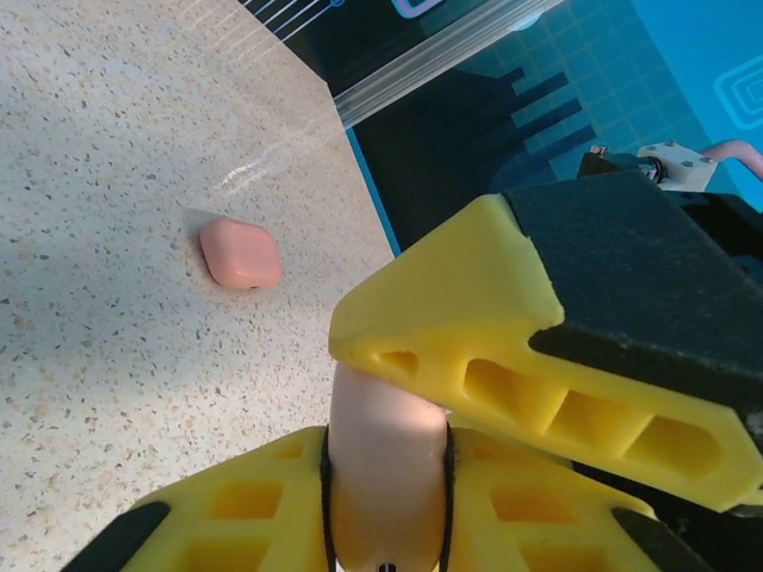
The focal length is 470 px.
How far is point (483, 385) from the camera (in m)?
0.071
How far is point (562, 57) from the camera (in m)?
0.629
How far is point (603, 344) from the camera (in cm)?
5.7
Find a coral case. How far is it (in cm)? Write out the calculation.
Pixel: (239, 253)
Opposite edges: (240, 222), (240, 290)
Span in the image = 290 - 222 = 68 px
Physical span ≈ 4.2 cm
Distance = focal length * physical span / span in the image = 470 * 4.2 / 68 = 29.0 cm
